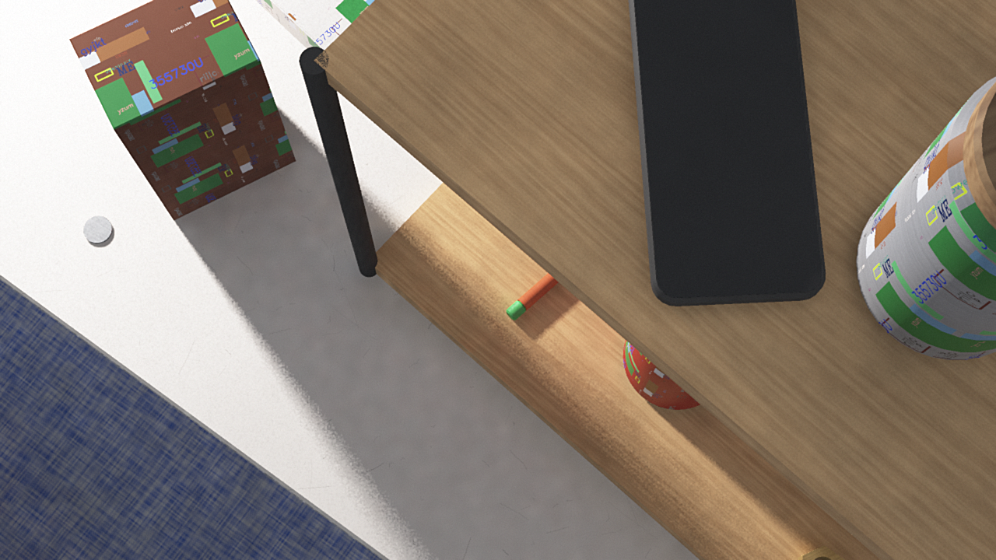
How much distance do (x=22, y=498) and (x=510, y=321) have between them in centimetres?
104.1

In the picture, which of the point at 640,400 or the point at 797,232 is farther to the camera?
the point at 640,400

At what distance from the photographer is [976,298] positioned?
532mm

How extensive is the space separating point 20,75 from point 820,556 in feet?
1.979

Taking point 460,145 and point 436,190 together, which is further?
point 436,190

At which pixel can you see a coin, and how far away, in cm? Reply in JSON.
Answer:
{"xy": [97, 229], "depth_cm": 97.4}

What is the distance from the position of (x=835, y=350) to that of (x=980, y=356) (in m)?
0.057

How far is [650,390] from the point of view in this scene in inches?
35.55

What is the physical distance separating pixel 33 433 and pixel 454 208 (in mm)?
1019

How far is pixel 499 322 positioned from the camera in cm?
94.7

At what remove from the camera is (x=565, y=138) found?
0.641 m

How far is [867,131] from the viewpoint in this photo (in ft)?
2.110

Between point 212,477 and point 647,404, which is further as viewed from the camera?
point 212,477

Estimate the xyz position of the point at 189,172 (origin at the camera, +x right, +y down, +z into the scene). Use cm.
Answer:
(-18.9, -6.6, 92.0)

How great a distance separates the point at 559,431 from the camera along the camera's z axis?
3.060 ft

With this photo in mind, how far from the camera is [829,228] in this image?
0.632 m

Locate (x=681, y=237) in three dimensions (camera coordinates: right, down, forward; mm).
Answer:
(76, -18, 621)

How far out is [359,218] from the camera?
85.0 cm
